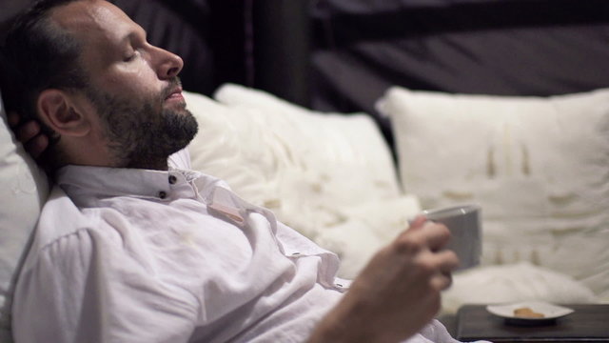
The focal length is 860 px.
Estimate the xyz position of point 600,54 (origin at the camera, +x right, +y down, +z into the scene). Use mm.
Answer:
(948, -373, 2766)

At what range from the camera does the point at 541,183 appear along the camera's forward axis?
2.40 m

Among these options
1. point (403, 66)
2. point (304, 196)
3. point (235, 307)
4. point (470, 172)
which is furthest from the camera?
point (403, 66)

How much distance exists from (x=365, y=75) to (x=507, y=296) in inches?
45.1

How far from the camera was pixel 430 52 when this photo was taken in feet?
9.55

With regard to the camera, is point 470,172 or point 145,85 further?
point 470,172

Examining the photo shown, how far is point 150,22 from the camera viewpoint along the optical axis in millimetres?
2070

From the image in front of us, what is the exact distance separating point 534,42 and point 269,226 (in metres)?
1.79

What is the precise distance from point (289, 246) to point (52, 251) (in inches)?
15.3

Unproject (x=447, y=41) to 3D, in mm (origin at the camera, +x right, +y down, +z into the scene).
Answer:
(481, -437, 2906)

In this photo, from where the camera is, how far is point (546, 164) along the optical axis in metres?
2.40

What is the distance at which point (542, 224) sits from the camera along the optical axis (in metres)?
2.40

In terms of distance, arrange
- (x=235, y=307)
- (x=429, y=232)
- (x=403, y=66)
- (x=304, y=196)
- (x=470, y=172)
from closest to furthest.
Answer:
(x=429, y=232) < (x=235, y=307) < (x=304, y=196) < (x=470, y=172) < (x=403, y=66)

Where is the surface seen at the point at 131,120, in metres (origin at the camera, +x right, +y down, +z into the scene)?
(-0.25, -0.07, 1.27)

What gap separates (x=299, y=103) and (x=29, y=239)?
5.79ft

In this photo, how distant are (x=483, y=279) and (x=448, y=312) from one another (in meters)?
0.17

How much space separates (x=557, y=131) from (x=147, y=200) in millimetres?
1523

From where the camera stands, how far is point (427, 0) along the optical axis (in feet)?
9.60

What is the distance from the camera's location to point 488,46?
2855 millimetres

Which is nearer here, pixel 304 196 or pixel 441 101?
pixel 304 196

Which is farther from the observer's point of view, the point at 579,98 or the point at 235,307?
the point at 579,98

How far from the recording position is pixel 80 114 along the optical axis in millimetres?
1263

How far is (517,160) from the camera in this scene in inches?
95.7
